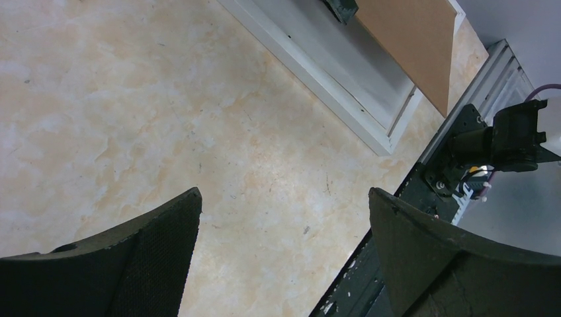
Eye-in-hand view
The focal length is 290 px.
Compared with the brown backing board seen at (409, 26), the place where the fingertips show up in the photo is lower.
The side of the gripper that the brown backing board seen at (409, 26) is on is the right.
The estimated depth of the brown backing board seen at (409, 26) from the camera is 34.7 cm.
